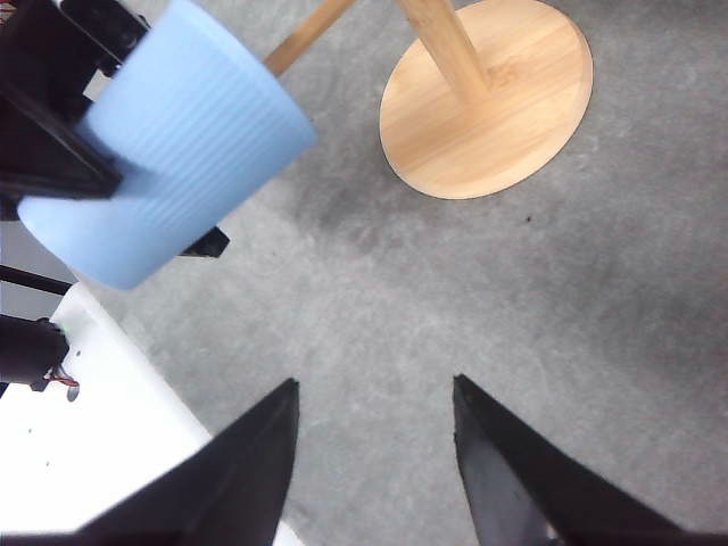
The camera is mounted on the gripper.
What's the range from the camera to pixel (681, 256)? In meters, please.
0.276 meters
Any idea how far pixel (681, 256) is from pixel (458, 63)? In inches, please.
6.6 inches
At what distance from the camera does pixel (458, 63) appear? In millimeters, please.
314 millimeters
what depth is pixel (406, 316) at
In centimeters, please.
34.6 centimeters
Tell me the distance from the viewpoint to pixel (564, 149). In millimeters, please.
325 millimeters
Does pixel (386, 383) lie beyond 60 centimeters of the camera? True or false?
false
